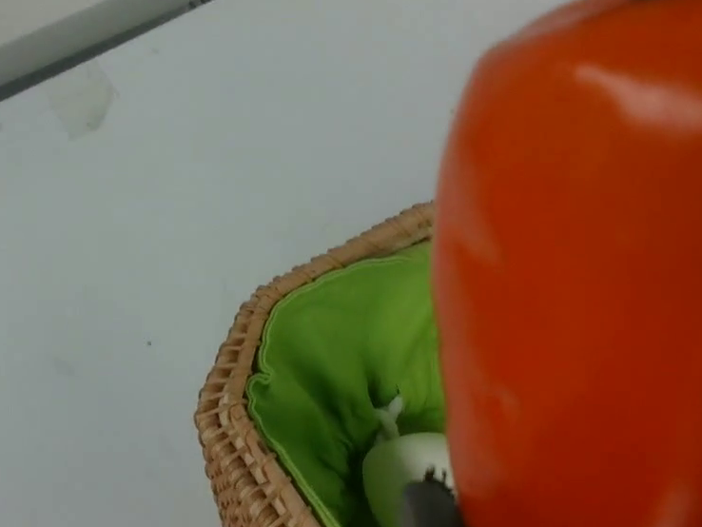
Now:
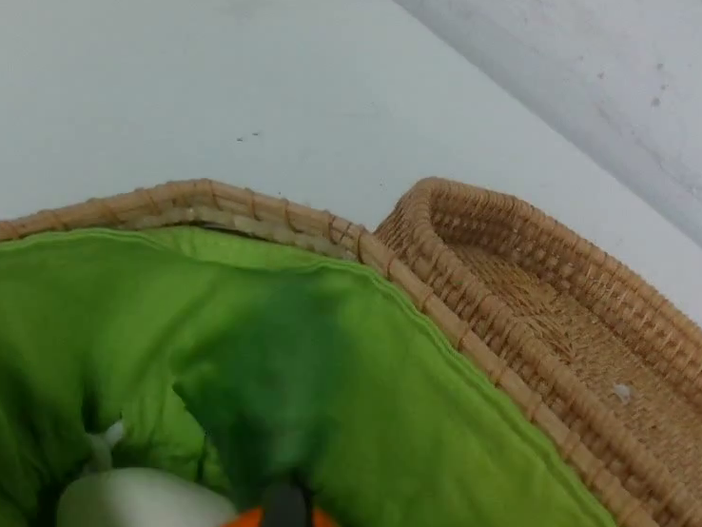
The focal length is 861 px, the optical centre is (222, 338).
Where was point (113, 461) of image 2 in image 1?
[398, 428]
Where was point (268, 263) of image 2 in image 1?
hidden
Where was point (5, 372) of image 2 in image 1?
[314, 376]
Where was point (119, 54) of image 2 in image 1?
[330, 54]
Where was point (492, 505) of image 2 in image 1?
out of view
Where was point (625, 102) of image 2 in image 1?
out of view
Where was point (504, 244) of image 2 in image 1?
out of view
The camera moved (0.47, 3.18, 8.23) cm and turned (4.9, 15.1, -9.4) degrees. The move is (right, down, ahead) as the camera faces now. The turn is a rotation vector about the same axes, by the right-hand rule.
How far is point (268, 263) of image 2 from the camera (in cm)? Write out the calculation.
Same point in image 1: hidden, so can't triangulate
Estimated depth ≈ 24.6 cm
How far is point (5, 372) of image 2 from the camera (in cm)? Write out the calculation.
Same point in image 1: (314, 376)
Lens distortion: small
Corrected for the turn = (314, 376) rotated by (-4.9, -15.1, 9.4) degrees = (73, 447)
Shift in y = 447 - 372 = 75 px
Pixels from centre = 447 - 338 = 109 px
Depth = (focal length * move down - pixels from centre * move ahead) / shift = (861 * 3.18 - 109 * 8.23) / 75 = (2737.98 - 897.07) / 75 = 1840.91 / 75 = 24.5 cm
